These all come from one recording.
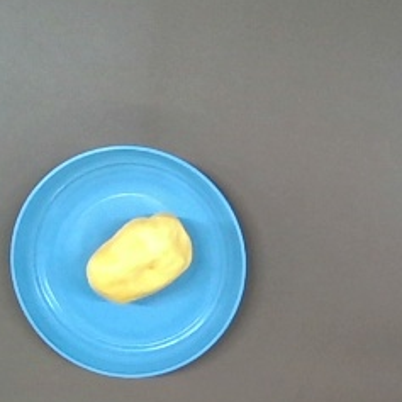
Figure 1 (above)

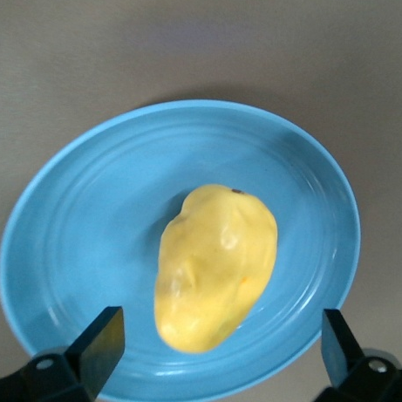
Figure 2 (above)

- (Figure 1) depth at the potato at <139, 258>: 52.2 centimeters.
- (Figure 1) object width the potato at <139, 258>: 6.0 centimeters.
